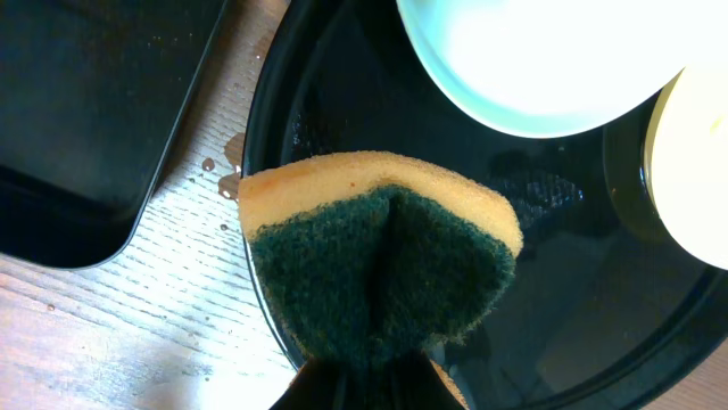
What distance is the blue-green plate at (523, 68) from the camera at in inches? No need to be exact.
7 in.
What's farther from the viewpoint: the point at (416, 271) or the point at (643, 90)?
The point at (643, 90).
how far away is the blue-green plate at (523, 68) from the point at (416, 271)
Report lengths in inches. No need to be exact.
6 in.
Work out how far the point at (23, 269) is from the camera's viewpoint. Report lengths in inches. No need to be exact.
7 in.
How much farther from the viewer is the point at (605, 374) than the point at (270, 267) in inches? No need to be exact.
8 in.
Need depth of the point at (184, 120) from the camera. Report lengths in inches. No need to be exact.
7 in.
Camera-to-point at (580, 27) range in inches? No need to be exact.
7 in.
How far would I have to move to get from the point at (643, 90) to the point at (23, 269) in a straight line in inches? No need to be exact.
13 in.
